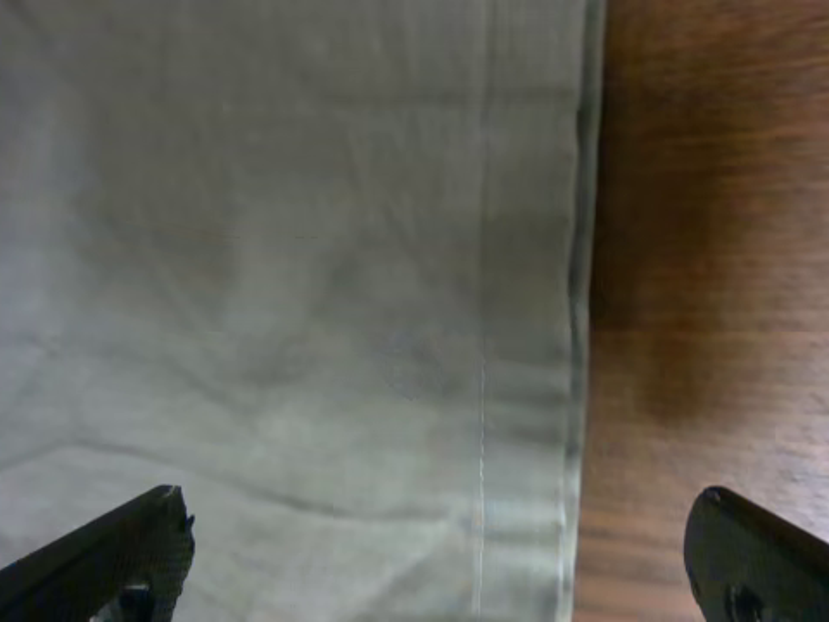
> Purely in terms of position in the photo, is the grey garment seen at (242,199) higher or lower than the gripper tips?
higher
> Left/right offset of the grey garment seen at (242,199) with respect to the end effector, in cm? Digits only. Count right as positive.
-5.1
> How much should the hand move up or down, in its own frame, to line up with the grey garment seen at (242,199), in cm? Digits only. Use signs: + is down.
-3.7
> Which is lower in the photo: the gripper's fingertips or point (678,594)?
point (678,594)
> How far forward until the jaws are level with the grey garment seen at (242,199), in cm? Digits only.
7.2
